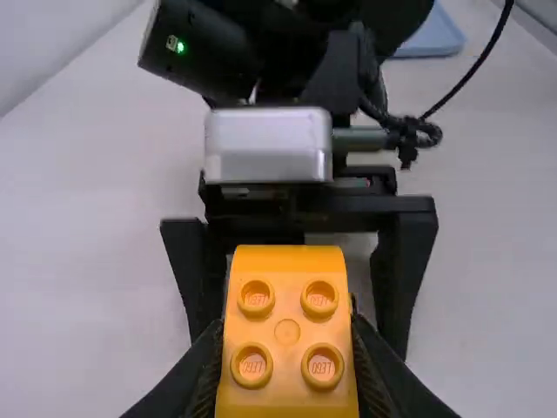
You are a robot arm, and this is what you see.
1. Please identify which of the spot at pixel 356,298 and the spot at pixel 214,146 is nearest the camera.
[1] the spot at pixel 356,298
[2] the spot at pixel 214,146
[2] the spot at pixel 214,146
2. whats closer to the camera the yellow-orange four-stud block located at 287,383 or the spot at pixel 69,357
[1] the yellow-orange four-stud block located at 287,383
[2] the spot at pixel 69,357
[1] the yellow-orange four-stud block located at 287,383
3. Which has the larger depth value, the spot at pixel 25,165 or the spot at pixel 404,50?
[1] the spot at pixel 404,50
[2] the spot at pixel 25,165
[1] the spot at pixel 404,50
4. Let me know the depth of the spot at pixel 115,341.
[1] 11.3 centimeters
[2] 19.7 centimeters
[2] 19.7 centimeters
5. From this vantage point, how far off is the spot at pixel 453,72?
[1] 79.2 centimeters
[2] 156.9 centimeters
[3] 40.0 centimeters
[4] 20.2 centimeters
[3] 40.0 centimeters
